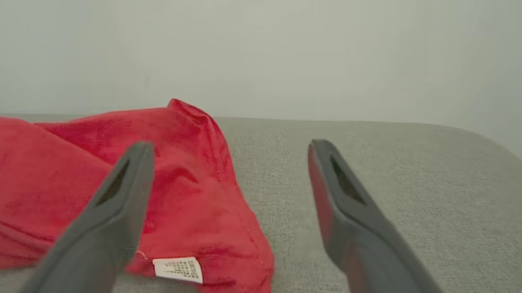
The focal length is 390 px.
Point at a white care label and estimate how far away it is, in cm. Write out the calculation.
Pixel: (182, 268)
Edges: (155, 270), (200, 270)
Span in the image = 200 − 155 = 45 px
Physical span ≈ 2.5 cm
Distance = focal length × physical span ÷ span in the image = 390 × 2.5 ÷ 45 = 21.7 cm
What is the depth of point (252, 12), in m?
0.62
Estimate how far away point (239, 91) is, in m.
0.68
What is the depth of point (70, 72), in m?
0.67
